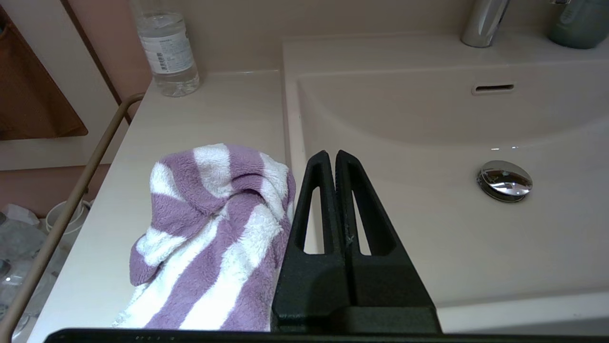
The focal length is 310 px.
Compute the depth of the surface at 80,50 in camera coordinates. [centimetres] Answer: approximately 47.4 centimetres
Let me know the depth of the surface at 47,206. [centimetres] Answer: approximately 72.7 centimetres
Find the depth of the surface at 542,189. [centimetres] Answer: approximately 41.1 centimetres
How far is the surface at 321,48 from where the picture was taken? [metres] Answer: approximately 0.468 metres
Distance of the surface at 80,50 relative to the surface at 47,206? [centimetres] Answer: approximately 45.4 centimetres
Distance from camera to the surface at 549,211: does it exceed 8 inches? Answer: yes
